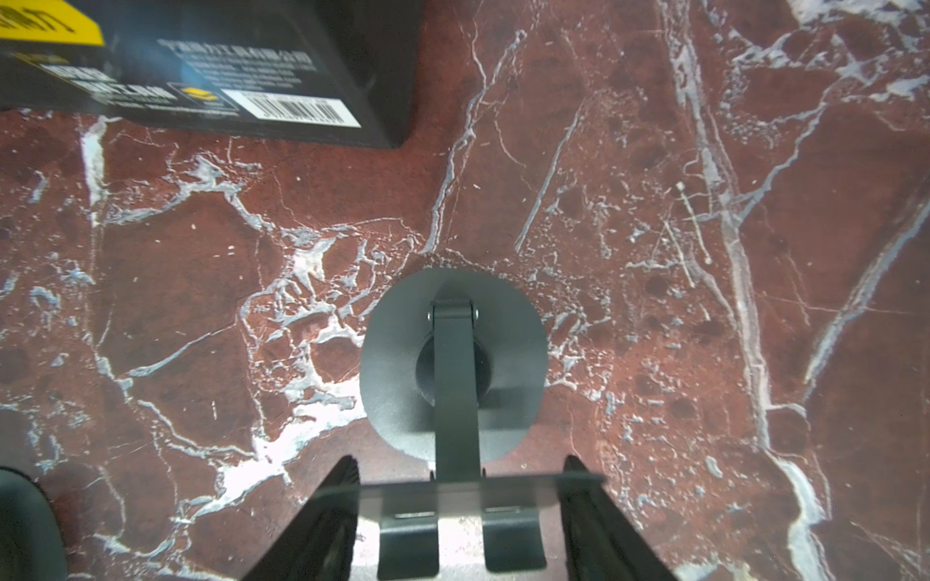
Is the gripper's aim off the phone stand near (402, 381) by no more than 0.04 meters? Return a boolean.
True

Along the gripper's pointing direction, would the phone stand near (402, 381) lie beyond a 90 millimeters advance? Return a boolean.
False

